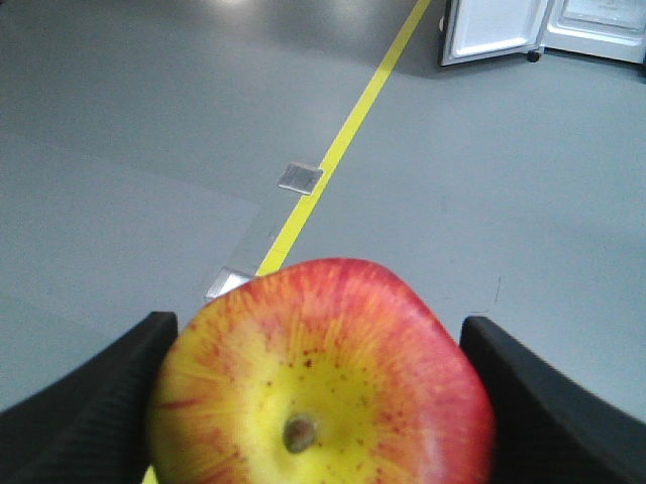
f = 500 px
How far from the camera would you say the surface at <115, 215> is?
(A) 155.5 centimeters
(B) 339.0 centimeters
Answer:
(A)
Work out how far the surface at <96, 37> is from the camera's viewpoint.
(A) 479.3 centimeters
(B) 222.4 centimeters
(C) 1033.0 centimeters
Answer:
(B)
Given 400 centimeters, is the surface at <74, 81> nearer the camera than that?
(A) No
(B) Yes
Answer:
(B)
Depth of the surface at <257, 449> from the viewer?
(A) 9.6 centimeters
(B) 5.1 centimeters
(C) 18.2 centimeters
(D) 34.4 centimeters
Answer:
(A)
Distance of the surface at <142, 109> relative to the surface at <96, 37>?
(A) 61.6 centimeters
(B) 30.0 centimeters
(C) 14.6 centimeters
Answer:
(A)
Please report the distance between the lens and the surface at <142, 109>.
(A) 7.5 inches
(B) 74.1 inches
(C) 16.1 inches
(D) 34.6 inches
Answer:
(B)
